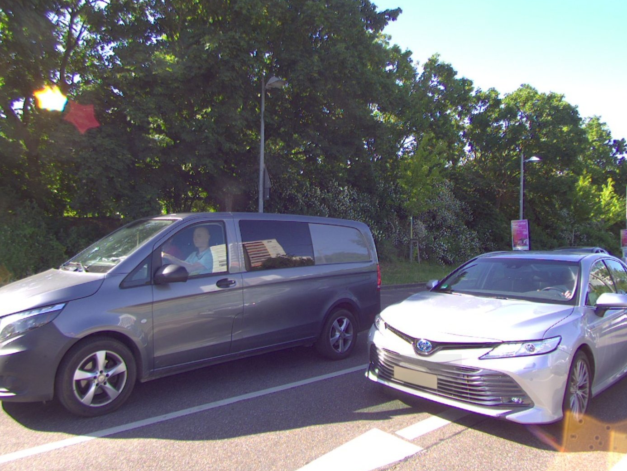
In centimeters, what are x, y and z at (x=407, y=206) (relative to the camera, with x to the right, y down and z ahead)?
(471, -141, 2348)

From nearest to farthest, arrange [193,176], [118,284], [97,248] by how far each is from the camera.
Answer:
[118,284] → [97,248] → [193,176]

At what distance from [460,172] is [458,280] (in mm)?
27129

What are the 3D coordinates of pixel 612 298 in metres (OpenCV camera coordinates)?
(2.77, 0.57, 4.48)

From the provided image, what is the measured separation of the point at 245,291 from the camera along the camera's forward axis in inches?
193

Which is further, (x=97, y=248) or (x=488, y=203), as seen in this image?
(x=488, y=203)

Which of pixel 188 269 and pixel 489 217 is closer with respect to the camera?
pixel 188 269

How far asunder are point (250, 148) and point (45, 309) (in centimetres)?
1379

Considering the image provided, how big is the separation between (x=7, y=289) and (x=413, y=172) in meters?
21.2

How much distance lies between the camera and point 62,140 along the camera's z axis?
1092 cm

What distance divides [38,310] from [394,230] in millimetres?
22423

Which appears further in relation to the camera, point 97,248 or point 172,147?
point 172,147

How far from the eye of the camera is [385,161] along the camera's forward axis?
26.2 m

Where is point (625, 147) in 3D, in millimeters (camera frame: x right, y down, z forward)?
(33232, -9026, 51896)

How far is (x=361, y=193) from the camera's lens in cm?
2339

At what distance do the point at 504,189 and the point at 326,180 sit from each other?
1784 centimetres

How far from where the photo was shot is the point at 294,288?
532 centimetres

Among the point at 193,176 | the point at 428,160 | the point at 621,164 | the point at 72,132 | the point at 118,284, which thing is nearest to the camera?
the point at 118,284

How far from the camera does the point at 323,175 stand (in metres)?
22.9

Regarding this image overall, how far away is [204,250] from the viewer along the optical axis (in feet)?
16.6

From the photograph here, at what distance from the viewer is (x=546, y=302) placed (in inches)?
173

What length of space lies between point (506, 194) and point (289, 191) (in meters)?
18.1

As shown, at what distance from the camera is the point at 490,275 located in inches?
249
